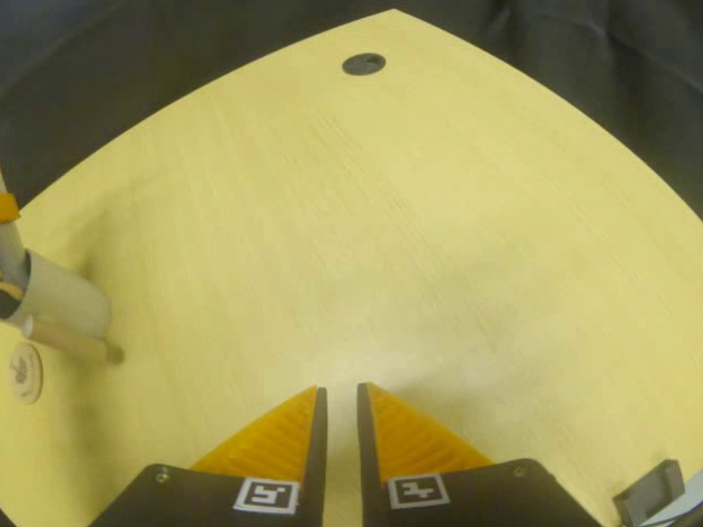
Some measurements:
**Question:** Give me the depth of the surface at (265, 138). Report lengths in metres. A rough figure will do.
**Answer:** ~0.38 metres.

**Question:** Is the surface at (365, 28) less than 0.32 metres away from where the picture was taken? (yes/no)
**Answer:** No.

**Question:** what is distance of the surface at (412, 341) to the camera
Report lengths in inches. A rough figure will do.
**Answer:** ~10 inches.

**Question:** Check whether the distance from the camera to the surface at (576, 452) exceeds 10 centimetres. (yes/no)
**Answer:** Yes.

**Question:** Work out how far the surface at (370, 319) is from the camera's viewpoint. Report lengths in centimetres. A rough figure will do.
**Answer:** ~27 centimetres.

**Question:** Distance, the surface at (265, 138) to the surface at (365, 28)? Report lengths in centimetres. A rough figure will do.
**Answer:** ~30 centimetres.

